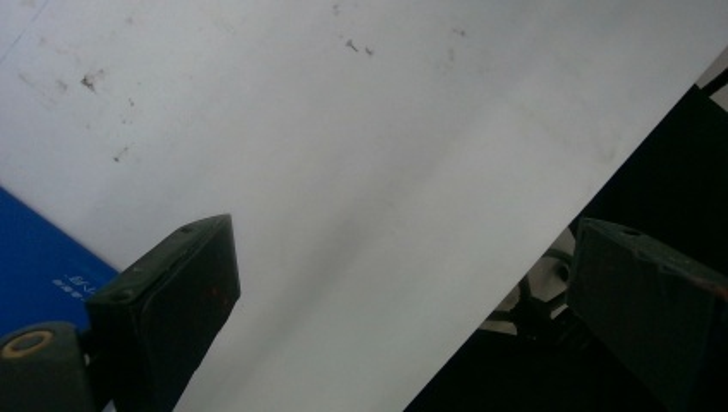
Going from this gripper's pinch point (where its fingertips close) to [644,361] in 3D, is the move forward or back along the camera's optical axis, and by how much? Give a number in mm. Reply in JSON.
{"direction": "back", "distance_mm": 41}

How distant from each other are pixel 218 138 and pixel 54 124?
0.083 m

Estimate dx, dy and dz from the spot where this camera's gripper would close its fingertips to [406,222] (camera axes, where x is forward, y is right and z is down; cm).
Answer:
(10.6, 1.5, 0.1)

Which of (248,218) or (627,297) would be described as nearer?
(627,297)

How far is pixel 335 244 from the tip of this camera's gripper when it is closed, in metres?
0.107

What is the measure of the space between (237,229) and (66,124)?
0.338 feet

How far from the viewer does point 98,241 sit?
20.0 centimetres

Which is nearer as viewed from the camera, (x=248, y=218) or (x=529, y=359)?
(x=248, y=218)

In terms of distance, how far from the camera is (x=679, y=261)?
0.227ft

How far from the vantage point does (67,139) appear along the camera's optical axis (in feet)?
0.638

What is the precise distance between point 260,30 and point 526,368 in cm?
38.0

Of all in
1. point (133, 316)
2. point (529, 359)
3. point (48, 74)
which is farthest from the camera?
point (529, 359)

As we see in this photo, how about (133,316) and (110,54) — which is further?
(110,54)

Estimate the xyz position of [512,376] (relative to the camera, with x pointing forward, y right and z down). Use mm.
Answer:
(370, 148, 170)

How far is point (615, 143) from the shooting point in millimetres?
230

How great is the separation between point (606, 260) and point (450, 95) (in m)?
0.154

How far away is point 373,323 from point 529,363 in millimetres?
241

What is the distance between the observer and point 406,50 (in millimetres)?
211

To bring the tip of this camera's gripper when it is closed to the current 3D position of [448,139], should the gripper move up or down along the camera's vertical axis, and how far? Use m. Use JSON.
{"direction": "up", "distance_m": 0.047}

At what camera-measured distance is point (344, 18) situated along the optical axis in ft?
0.676

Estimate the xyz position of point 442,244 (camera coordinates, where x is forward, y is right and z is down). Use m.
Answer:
(0.223, 0.046, 0.022)

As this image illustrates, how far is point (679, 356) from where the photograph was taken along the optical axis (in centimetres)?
6.6

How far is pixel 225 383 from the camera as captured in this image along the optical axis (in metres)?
0.220

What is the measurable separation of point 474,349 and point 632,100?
11.21 inches

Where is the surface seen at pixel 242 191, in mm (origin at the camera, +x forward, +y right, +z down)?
(208, -68, -9)

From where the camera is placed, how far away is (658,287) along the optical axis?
69mm

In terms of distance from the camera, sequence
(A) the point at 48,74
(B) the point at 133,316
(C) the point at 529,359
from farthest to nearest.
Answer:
(C) the point at 529,359 > (A) the point at 48,74 > (B) the point at 133,316
